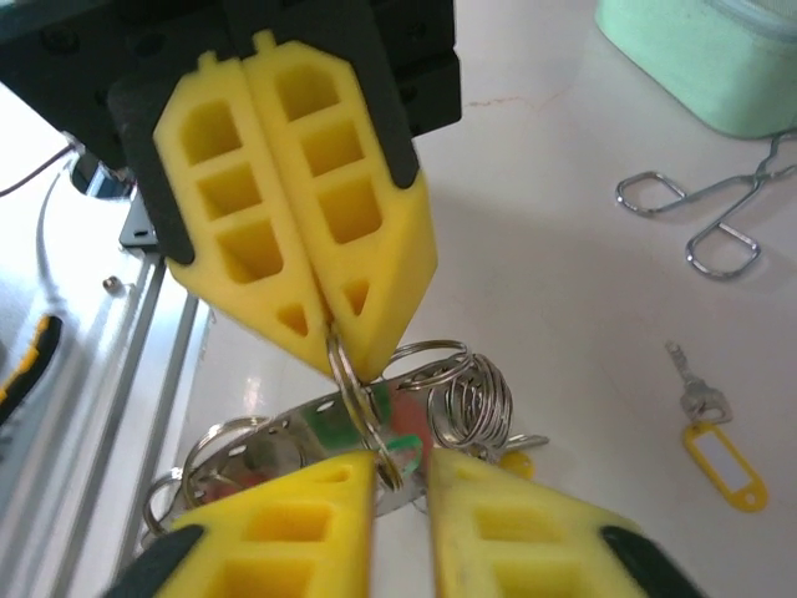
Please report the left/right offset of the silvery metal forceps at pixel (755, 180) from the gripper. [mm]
Around 266 millimetres to the right.
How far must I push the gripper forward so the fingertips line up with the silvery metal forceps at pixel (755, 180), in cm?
Approximately 30.0 centimetres.
